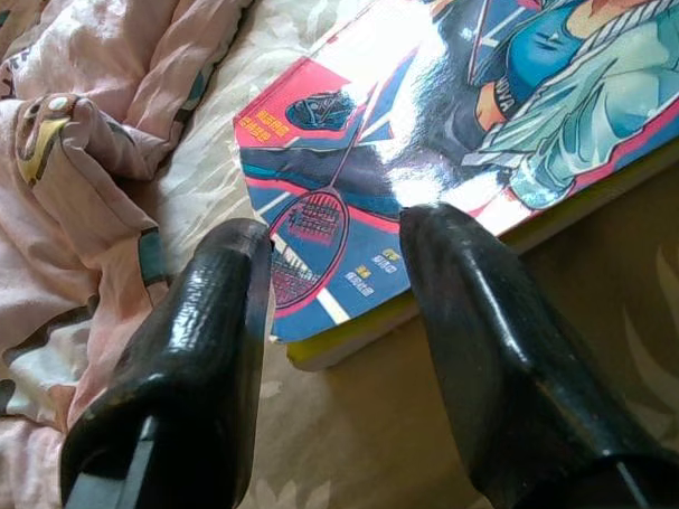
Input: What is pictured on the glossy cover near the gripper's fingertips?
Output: The cover shows a drawn racket with a pink frame on a blue background with white lines.
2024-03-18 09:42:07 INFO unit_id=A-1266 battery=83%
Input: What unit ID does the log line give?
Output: A-1266
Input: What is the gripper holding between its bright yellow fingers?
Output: The fingers are black, and they aren't holding anything.
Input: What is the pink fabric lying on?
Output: The pink fabric is lying on a pale cloth with a leaf pattern.
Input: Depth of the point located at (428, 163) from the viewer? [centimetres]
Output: 15.3
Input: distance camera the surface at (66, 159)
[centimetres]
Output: 21.9
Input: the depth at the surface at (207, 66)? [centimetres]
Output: 31.2
